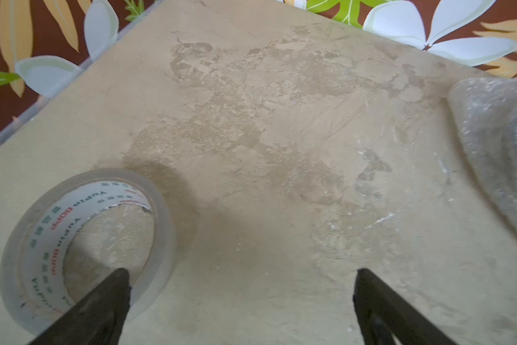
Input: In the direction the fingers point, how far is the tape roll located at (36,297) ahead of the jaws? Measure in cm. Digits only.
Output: 1.8
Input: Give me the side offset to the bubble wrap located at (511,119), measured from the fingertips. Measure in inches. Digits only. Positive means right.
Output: +11.0
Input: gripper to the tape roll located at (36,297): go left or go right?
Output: left
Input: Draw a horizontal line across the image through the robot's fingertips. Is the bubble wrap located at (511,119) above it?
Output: yes
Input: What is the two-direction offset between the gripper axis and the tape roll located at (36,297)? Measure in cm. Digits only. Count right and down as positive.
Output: [-11.7, +3.9]
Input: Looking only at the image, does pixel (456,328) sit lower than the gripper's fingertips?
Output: yes
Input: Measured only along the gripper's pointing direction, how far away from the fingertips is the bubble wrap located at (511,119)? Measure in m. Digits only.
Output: 0.163
